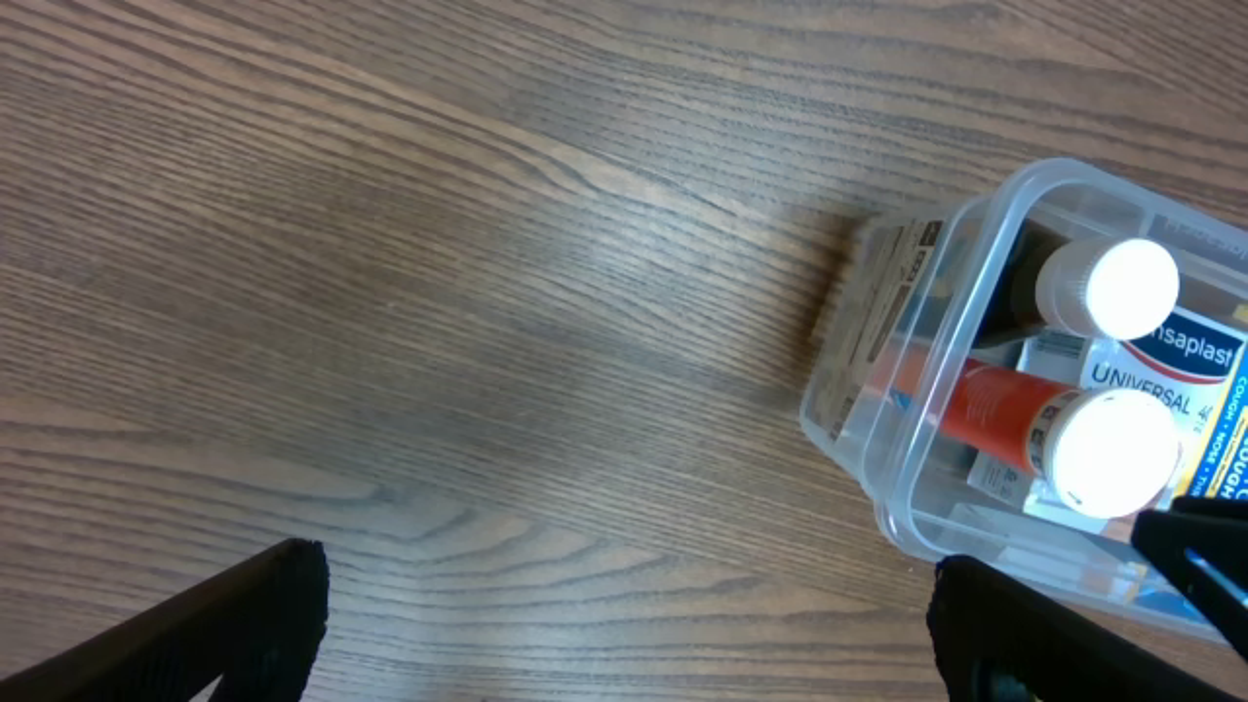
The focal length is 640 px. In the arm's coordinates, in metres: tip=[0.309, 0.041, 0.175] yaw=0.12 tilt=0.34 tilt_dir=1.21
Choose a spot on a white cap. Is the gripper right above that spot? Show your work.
White cap: pixel (1106, 283)
Going straight down, the gripper lands at: (556, 366)
Error right in the image ≈ 0.150 m
Error up in the image ≈ 0.041 m
Image right, in the arm's axes = (cos(yaw), sin(yaw)) = (cos(0.12), sin(0.12)) = (0.993, 0.120)
Image up, in the arm's axes = (-sin(yaw), cos(yaw)) = (-0.120, 0.993)
Move = error right × image right + error up × image up = 0.150 × (0.993, 0.120) + 0.041 × (-0.120, 0.993) = (0.144, 0.059) m
Target = tip + move = (0.309, 0.041) + (0.144, 0.059) = (0.453, 0.100) m
Length of the move = √(0.144² + 0.059²) = 0.156 m
Lined up (within 0.02 m)? 0.156 ≥ 0.02, so no
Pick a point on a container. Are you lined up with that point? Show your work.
Container: pixel (907, 309)
Going straight down, the gripper lands at: (556, 366)
Error right in the image ≈ 0.118 m
Error up in the image ≈ 0.030 m
Image right, in the arm's axes = (cos(yaw), sin(yaw)) = (cos(0.12), sin(0.12)) = (0.993, 0.120)
Image up, in the arm's axes = (-sin(yaw), cos(yaw)) = (-0.120, 0.993)
Move = error right × image right + error up × image up = 0.118 × (0.993, 0.120) + 0.030 × (-0.120, 0.993) = (0.114, 0.044) m
Target = tip + move = (0.309, 0.041) + (0.114, 0.044) = (0.423, 0.085) m
Length of the move = √(0.114² + 0.044²) = 0.122 m
Lined up (within 0.02 m)? 0.122 ≥ 0.02, so no
